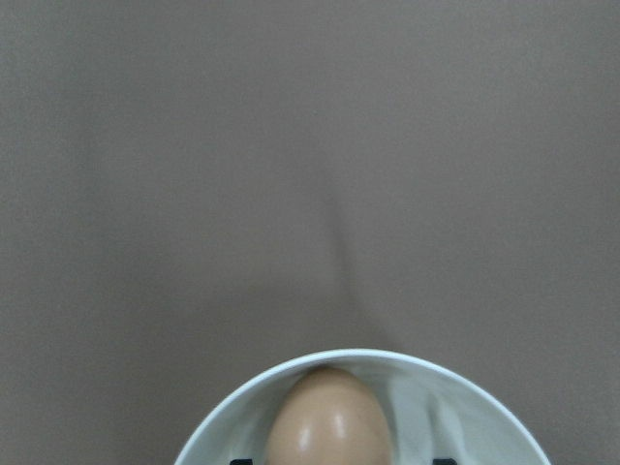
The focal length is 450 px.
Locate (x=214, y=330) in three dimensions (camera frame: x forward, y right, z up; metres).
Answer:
(0.182, -0.039, -0.039)

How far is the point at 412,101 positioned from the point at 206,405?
0.15m

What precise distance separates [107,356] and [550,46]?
22.5cm

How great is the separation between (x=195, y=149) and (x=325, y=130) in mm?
55

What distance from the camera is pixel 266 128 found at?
18.9 centimetres

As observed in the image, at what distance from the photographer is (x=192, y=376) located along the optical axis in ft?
0.59

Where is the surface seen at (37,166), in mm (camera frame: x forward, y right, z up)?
(190, -115, 29)

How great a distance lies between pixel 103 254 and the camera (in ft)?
0.61

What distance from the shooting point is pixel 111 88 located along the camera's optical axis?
19.3cm

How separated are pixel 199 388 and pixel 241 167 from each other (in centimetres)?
9.2

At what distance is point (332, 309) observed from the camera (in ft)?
0.60

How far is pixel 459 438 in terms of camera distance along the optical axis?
0.16m

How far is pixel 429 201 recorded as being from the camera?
0.18 meters

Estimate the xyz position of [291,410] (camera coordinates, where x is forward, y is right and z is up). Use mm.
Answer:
(152, -7, -59)

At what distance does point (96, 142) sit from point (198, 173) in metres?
0.05

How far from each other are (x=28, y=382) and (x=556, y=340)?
213mm

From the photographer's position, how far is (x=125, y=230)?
18.7 centimetres

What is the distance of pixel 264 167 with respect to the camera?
188 millimetres
